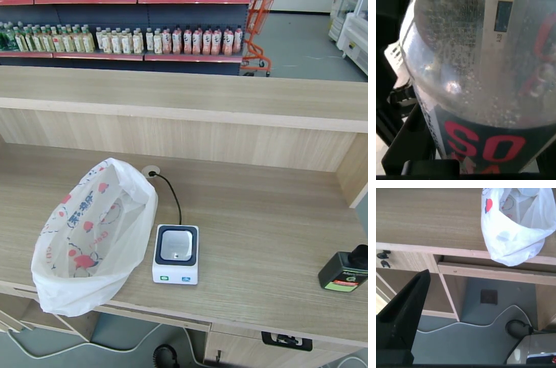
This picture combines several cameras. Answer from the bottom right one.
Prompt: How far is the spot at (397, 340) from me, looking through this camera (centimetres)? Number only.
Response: 8.4

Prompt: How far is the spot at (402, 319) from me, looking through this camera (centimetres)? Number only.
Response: 8.9

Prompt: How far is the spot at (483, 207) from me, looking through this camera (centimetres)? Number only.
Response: 36.2

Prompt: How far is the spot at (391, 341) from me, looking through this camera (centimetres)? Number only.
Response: 7.8

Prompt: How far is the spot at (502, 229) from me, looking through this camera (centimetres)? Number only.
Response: 33.2

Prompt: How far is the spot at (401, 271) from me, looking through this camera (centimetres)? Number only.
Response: 84.3

